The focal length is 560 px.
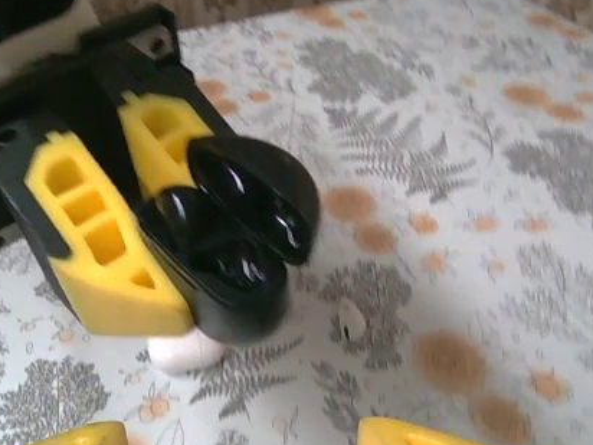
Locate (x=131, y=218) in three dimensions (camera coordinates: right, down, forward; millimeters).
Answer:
(-45, -1, 150)

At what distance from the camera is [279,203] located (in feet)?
0.435

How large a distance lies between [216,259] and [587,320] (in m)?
0.298

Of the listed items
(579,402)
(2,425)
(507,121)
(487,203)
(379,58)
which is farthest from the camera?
(379,58)

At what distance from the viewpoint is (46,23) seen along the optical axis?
0.153m

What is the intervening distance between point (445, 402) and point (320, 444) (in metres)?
0.073

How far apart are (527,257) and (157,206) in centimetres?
31.6

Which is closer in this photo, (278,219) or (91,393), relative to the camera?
(278,219)

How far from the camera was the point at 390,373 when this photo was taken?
12.80 inches

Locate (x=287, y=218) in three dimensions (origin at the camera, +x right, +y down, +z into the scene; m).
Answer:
(-0.002, -0.001, 0.134)

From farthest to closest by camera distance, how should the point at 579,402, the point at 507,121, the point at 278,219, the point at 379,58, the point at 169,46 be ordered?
the point at 379,58 > the point at 507,121 > the point at 579,402 > the point at 169,46 > the point at 278,219

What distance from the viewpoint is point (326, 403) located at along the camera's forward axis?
0.309 m

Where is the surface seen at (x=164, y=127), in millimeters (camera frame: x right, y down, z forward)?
(-41, -29, 170)

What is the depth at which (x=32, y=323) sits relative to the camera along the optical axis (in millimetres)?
341

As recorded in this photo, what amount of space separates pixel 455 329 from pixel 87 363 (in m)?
0.222

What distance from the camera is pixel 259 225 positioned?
0.142 m

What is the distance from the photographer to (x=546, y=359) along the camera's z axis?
336mm

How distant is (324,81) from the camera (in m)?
0.574

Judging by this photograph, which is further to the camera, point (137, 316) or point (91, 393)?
point (91, 393)

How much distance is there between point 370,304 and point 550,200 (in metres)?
0.177

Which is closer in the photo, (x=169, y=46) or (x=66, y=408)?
(x=169, y=46)

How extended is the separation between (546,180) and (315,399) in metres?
0.269

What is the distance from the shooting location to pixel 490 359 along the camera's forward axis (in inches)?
13.18
